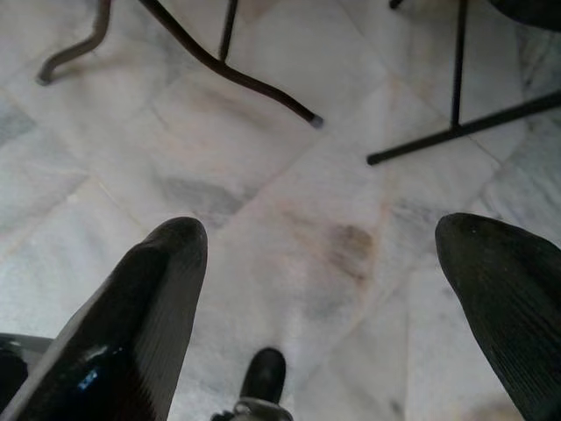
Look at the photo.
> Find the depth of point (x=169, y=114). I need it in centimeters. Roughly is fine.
That's 78 cm.
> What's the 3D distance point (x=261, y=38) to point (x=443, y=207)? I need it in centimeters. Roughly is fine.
It comes to 57 cm.
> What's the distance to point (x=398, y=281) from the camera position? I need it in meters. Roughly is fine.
Maybe 0.68 m.
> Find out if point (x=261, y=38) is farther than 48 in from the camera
No
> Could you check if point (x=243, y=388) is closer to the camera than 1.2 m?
Yes
